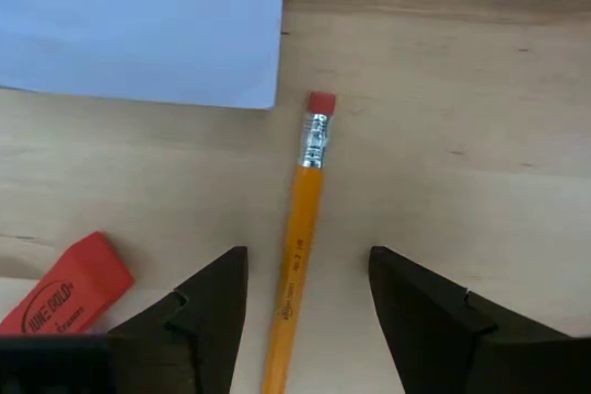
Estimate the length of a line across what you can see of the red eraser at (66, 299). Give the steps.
Real size ≈ 2.1 cm
Edges: (43, 278), (93, 324)
Size in pixels = √((93 − 43)² + (324 − 278)²) = 68 px
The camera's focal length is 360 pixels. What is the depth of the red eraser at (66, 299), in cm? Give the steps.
Depth = focal length × real size ÷ size in pixels = 360 × 2.1 ÷ 68 = 11.1 cm
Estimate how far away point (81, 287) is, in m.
0.11
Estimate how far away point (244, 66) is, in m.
0.09
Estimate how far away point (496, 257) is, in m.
0.11
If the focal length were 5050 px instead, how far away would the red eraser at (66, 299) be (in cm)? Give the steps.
Depth = focal length × real size ÷ size in pixels = 5050 × 2.1 ÷ 68 = 156.0 cm
